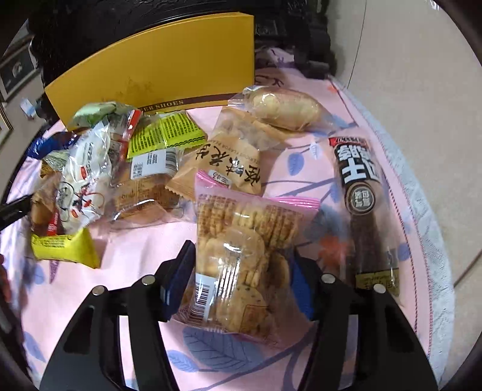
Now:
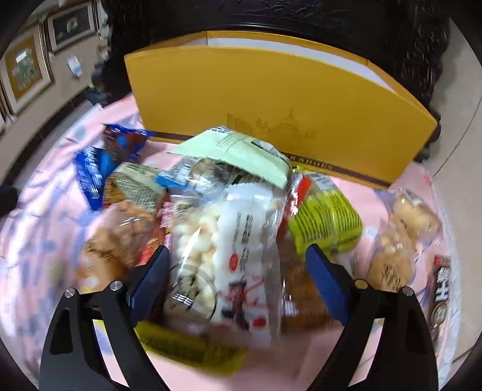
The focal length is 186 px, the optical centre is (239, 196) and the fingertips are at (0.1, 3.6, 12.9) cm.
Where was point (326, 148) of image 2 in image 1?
[166, 89]
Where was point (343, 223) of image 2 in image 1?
[172, 131]
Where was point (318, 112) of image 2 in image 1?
[144, 68]
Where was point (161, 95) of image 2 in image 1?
[67, 103]
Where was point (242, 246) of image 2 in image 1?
[86, 161]
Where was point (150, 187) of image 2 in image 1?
[63, 158]
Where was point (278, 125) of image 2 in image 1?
[128, 90]
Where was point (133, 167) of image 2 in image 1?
[56, 151]
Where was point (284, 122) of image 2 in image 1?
[129, 86]
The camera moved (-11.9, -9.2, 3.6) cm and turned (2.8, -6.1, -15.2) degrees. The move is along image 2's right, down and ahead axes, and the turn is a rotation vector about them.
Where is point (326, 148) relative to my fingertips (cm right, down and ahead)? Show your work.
Match in image 1: (166, 89)
Lens distortion: too large to triangulate
Depth by eye ≈ 16.5 cm
Right of the camera ≈ 8.6 cm
Down from the camera ≈ -4.8 cm
From the fingertips = (right, down, depth) − fingertips = (8.6, -4.8, 16.5) − (0.1, 3.6, 12.9) = (8.5, -8.4, 3.6) cm
Between the fingers? no
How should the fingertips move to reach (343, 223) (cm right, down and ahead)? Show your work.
Match in image 1: (172, 131)
Lens distortion: too large to triangulate
Depth by eye ≈ 14.0 cm
Right of the camera ≈ 8.9 cm
Down from the camera ≈ 2.2 cm
From the fingertips = (right, down, depth) − fingertips = (8.9, 2.2, 14.0) − (0.1, 3.6, 12.9) = (8.8, -1.4, 1.1) cm
Between the fingers? no
